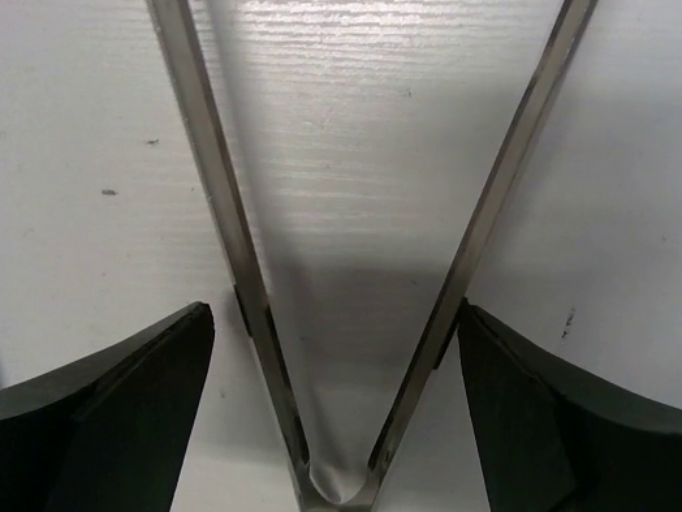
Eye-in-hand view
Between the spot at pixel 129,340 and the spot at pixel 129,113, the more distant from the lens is the spot at pixel 129,113.
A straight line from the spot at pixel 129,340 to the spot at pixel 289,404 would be 7.0 cm long.
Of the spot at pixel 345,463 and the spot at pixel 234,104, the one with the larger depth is the spot at pixel 345,463.
